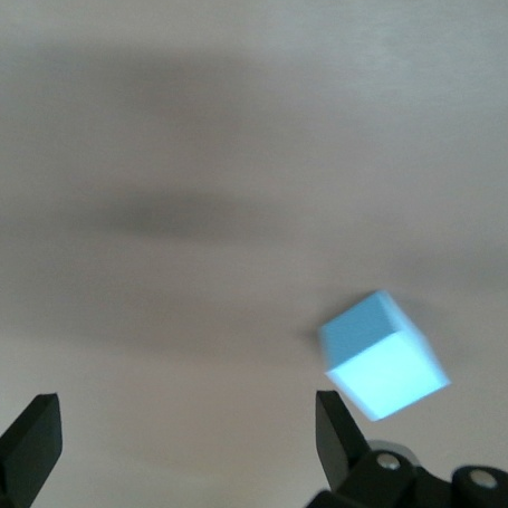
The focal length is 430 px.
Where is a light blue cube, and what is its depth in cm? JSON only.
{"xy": [382, 362], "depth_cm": 30.3}
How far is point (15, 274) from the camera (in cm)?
38.8
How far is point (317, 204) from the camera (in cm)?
32.7
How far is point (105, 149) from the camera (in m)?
0.33
